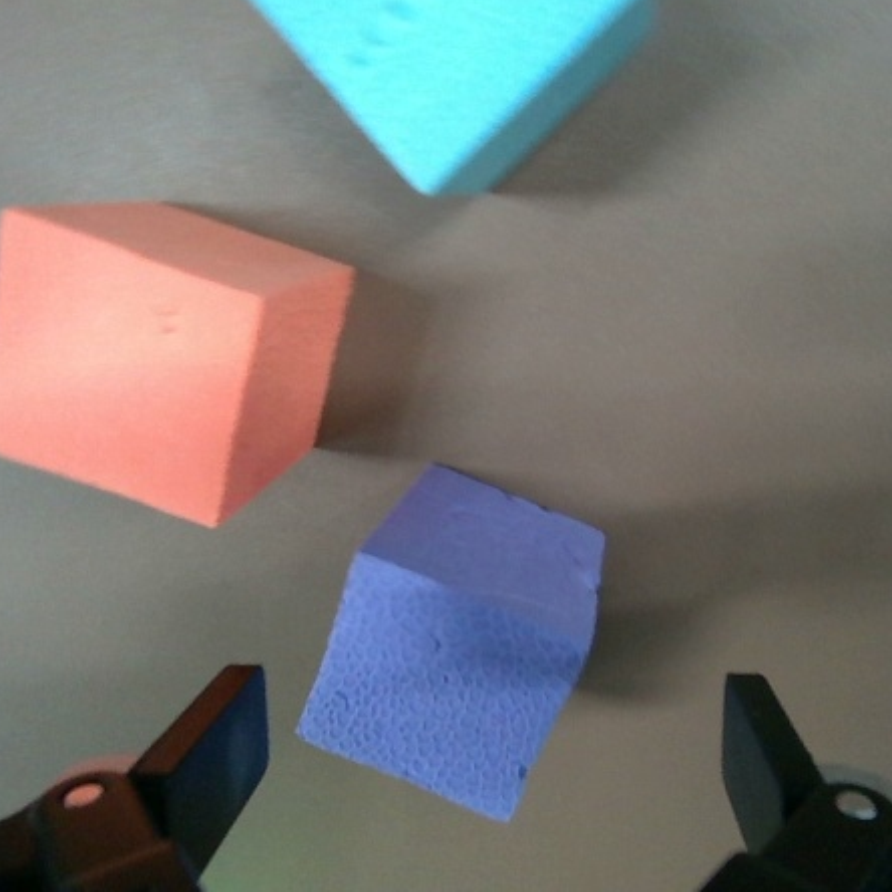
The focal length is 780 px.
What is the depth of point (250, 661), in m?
0.27
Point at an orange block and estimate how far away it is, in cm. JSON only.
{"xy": [157, 360], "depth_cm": 17.2}
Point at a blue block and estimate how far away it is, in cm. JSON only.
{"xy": [440, 41], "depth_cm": 14.4}
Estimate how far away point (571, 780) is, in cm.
26.2
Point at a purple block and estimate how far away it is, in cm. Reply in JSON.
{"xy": [457, 641], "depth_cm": 18.5}
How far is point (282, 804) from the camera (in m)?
0.28
